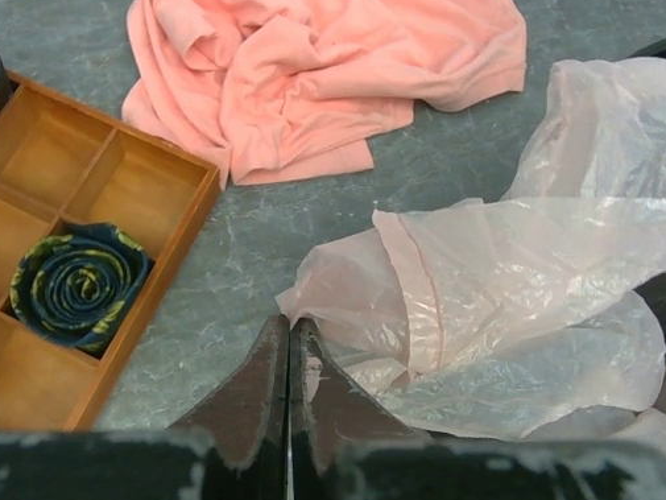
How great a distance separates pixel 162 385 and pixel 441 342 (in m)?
0.328

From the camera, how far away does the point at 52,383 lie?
1.343 ft

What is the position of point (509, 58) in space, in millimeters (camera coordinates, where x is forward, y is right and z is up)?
(564, 170, 185)

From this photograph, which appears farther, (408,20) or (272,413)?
(408,20)

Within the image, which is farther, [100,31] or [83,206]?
[100,31]

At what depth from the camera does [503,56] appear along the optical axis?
561 millimetres

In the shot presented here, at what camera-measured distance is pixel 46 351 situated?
0.416 meters

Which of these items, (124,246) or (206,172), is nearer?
(124,246)

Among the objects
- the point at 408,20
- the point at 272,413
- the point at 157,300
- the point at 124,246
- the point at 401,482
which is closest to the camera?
the point at 401,482

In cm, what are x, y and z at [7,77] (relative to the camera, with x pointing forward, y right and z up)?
(42.1, -25.0, 13.2)

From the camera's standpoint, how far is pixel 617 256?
0.173 metres

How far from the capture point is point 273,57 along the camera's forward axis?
0.497 m

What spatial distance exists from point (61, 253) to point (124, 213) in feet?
0.247

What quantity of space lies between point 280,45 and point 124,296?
25.6cm

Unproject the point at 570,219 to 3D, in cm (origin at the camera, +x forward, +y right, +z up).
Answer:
(17.3, 7.0, 0.9)

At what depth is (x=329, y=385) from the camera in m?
0.096

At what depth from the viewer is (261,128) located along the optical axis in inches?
19.37

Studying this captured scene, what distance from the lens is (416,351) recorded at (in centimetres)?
15.0

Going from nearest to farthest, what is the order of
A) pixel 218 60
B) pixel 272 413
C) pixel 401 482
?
pixel 401 482 → pixel 272 413 → pixel 218 60

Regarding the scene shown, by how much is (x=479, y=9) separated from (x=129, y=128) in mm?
374

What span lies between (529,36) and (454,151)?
17.1 cm

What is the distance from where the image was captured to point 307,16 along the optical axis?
0.530m

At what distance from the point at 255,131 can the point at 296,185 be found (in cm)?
5.9
